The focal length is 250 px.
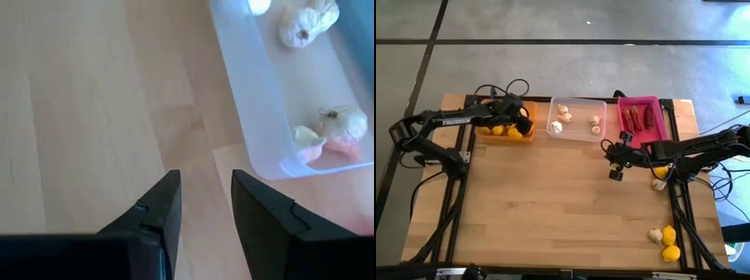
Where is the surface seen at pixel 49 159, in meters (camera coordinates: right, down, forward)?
(-0.104, 0.015, 0.190)

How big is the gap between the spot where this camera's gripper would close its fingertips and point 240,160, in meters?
0.135

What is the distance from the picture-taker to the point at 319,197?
249mm

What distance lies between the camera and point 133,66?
0.785 feet

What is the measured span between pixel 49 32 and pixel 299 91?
26.1 centimetres

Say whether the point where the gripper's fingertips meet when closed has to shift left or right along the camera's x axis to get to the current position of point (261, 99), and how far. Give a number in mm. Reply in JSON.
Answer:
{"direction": "right", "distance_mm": 54}

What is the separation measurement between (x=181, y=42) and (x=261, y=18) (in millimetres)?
116

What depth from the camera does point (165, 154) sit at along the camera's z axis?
21.9cm

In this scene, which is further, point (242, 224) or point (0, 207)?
point (0, 207)

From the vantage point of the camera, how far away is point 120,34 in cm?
24.7

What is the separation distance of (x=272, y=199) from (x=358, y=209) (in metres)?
0.239

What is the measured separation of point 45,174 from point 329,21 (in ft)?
1.103

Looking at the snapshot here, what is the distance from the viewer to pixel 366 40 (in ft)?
1.055

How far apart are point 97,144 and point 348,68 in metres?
0.316

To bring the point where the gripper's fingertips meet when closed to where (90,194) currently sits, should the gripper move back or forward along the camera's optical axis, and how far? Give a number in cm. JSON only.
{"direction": "forward", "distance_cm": 8.1}

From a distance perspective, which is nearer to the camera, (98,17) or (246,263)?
(246,263)

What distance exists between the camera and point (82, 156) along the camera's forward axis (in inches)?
7.79

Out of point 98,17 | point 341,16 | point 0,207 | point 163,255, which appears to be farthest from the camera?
point 341,16

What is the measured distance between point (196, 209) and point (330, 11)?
27.6 centimetres

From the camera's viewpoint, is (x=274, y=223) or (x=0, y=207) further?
(x=0, y=207)

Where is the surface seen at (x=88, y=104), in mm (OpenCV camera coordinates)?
(-84, -30, 214)

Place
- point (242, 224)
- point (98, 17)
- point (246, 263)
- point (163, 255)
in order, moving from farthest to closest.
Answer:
point (98, 17) > point (246, 263) > point (242, 224) > point (163, 255)

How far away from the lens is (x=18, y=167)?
182mm

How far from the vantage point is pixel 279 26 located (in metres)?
0.305

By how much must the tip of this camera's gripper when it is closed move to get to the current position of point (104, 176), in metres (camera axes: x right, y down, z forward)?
(-0.073, 0.009, 0.089)

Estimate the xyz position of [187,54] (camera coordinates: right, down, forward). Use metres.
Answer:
(0.000, -0.088, 0.263)

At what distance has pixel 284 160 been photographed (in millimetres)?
188
